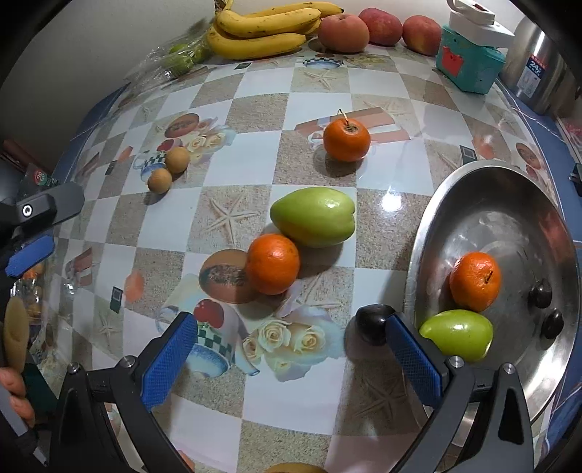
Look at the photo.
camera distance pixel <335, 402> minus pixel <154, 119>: -4.6 inches
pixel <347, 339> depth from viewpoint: 5.4 inches
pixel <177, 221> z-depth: 7.2 inches
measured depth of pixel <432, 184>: 6.0 inches
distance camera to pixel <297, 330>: 5.7 inches
